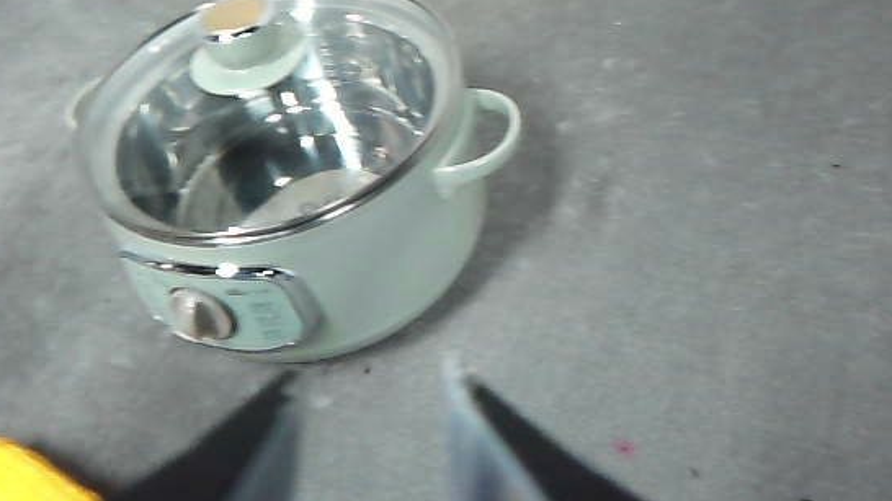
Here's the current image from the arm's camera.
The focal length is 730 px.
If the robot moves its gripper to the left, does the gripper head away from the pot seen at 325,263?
Nope.
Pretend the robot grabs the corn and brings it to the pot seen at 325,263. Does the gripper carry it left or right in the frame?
Right.
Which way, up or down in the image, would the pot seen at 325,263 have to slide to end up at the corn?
Down.
